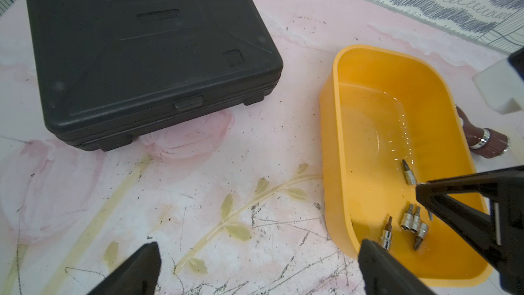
Give me the side offset to the black tool case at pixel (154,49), measured from the fingertips.

Left: 4.1 inches

Along the gripper's axis, how far is the black tool case ahead of the jaws?

6.4 inches

